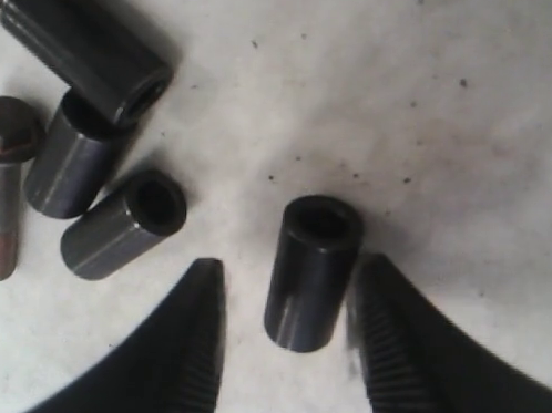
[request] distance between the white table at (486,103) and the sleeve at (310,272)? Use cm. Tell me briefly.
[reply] The distance is about 4.9 cm.
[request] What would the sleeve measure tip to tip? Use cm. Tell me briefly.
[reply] Around 3.7 cm, longest side.
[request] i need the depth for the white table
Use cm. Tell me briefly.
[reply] That's 10.1 cm.
